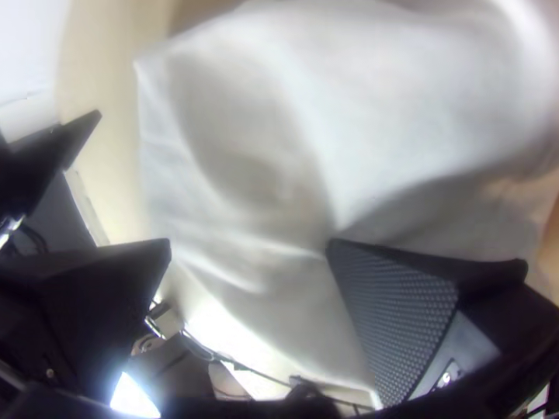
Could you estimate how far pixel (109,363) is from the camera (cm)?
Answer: 5.9
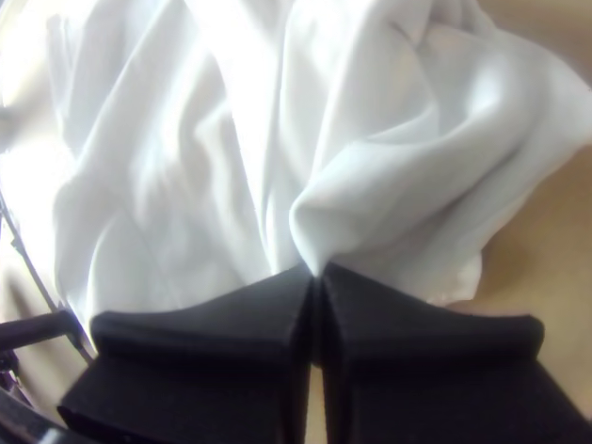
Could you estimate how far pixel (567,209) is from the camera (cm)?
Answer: 14.7
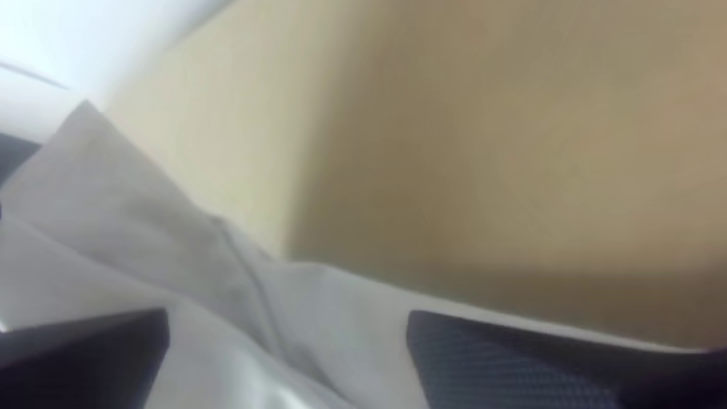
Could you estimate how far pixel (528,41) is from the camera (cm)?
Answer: 20.9
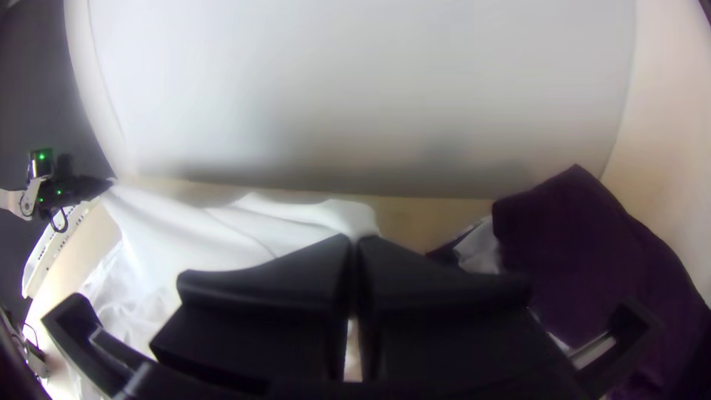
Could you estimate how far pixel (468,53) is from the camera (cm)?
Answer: 35.9
